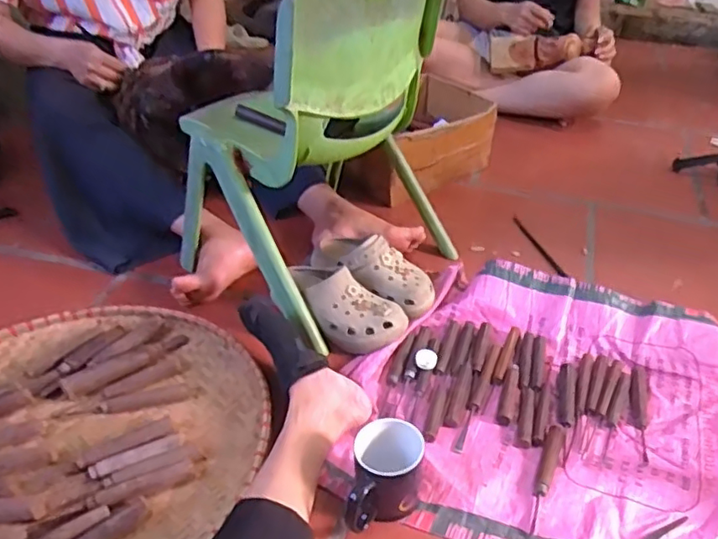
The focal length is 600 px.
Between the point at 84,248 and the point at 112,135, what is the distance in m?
0.228

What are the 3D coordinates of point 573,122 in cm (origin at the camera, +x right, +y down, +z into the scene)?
(57.5, -38.9, 160.3)

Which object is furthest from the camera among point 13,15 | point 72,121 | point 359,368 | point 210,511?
point 13,15

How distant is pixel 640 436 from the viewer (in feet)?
2.531

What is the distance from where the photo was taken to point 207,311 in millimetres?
1032

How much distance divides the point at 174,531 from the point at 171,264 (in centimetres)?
55.4

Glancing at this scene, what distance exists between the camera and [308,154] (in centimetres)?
86.1

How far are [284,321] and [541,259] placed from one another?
53.6cm

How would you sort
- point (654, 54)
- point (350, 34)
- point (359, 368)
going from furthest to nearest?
point (654, 54) > point (359, 368) > point (350, 34)

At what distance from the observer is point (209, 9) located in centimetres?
143.1

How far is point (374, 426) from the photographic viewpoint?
0.701 meters

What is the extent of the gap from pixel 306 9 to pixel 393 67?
0.668 feet

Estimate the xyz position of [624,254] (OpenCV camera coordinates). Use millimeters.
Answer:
(515, -28, 1127)

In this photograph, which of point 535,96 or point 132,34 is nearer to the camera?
point 132,34

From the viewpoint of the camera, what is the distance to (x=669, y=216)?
4.071 feet

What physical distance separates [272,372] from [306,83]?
1.224ft

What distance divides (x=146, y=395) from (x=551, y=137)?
1.211m

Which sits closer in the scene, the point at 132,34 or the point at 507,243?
the point at 507,243

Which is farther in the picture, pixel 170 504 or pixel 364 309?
pixel 364 309

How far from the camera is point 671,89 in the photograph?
77.40 inches

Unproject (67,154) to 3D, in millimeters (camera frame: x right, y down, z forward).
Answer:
(-500, -194, 1142)

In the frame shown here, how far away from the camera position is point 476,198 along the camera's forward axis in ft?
4.247

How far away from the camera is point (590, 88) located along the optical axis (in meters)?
1.567
